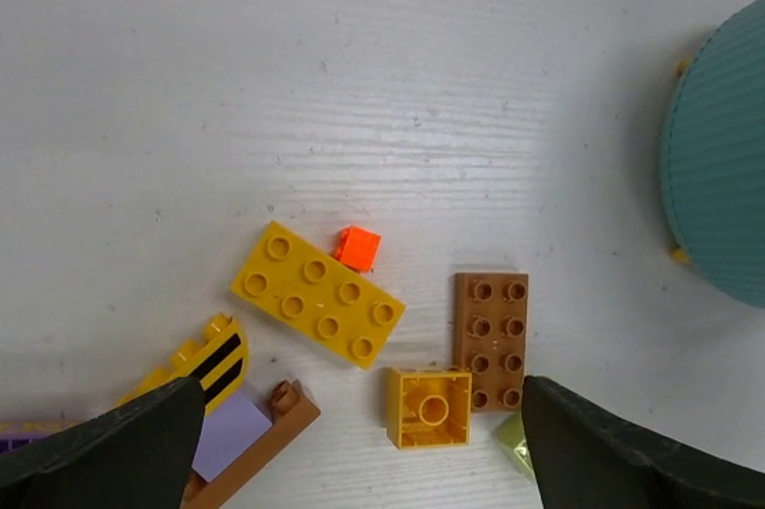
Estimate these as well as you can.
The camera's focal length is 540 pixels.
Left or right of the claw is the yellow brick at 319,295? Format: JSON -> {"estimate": "left"}
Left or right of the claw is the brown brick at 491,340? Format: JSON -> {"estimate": "right"}
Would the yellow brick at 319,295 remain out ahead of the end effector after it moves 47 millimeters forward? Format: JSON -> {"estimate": true}
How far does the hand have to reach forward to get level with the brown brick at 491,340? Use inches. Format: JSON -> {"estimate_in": 2.6}
